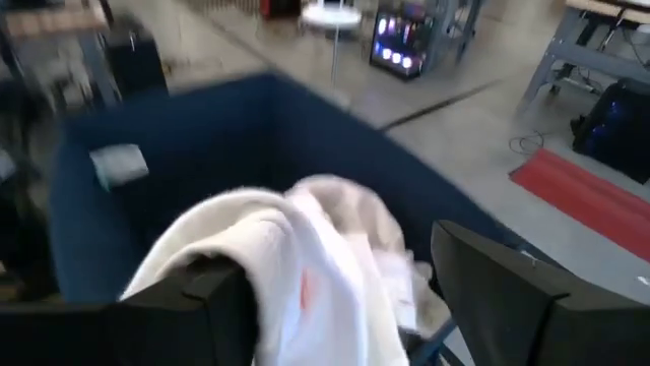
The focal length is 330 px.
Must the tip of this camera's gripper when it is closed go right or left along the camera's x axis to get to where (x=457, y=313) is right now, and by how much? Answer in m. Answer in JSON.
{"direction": "right", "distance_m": 0.027}

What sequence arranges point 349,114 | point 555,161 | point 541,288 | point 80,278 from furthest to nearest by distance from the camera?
point 555,161, point 349,114, point 80,278, point 541,288

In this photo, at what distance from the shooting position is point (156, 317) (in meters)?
0.046

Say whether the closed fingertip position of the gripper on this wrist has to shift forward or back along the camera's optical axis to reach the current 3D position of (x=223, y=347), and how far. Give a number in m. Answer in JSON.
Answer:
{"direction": "back", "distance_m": 0.041}

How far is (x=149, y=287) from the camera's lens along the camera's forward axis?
64mm

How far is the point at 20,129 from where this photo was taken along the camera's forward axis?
0.504 metres

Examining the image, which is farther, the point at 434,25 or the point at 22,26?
the point at 434,25

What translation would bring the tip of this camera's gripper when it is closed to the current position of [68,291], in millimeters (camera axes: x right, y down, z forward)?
(-180, 53, 107)

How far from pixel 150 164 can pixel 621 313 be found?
17.44 inches

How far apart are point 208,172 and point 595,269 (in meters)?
2.039

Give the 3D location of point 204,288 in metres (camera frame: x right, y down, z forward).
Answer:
(-0.023, 0.020, 0.063)

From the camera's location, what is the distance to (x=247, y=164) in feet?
1.636

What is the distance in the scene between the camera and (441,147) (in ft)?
7.950

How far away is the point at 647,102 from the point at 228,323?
3.065 m

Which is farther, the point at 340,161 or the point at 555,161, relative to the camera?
the point at 555,161

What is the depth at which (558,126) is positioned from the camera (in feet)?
8.933

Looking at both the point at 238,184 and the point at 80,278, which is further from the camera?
the point at 238,184

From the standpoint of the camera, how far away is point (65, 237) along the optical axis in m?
0.249

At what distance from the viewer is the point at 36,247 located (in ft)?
1.371

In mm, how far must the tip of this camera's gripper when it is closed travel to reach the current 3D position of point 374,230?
224

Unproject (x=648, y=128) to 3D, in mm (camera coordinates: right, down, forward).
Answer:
(2189, -371, 2198)

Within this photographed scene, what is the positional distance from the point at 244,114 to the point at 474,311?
431 millimetres

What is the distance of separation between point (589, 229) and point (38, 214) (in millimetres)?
2418

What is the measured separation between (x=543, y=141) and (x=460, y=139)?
0.673 m

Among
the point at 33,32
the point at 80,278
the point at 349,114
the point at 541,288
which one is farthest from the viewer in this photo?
the point at 33,32

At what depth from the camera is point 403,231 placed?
0.346 metres

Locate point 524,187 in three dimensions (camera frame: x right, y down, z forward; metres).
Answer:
(1.306, 0.025, 2.125)
